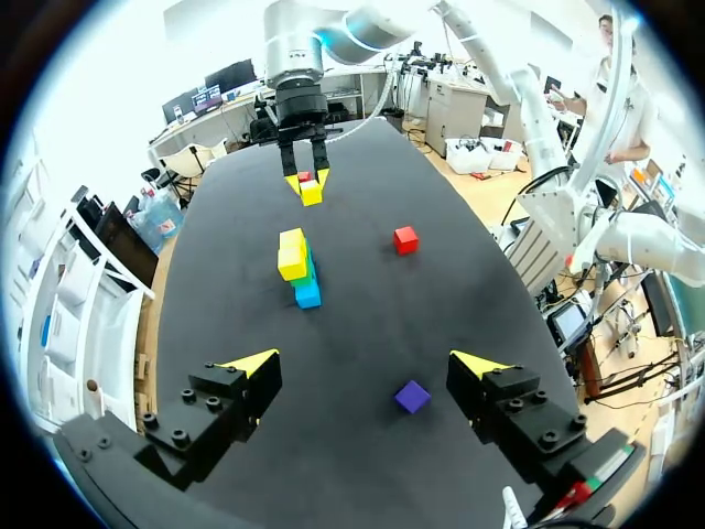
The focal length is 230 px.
Operator: If a grayscale depth render shows close things white and distant things black, which would be whiter, the purple cube seen at (x=412, y=397) or the red cube seen at (x=404, y=236)?
Robot: The purple cube
Operator: Moving the yellow cube seen at (x=290, y=258) only sideways to close the gap with the purple cube seen at (x=412, y=397), does it go right or left?
Robot: Right
Operator: For the purple cube seen at (x=412, y=397) and the red cube seen at (x=404, y=236) to be equally far from the camera by moving only the purple cube seen at (x=412, y=397), should the purple cube seen at (x=412, y=397) go toward the camera or away from the camera?
Robot: Away from the camera
Operator: In a Cartesian frame with y pointing up over the image, would subtracting the y of the yellow cube seen at (x=290, y=258) from the y of the purple cube seen at (x=412, y=397) give a positive or negative number?
Robot: Negative
Operator: In this photo, which edge of the yellow cube seen at (x=290, y=258) faces toward the red cube seen at (x=404, y=236): right or left?
Robot: Right
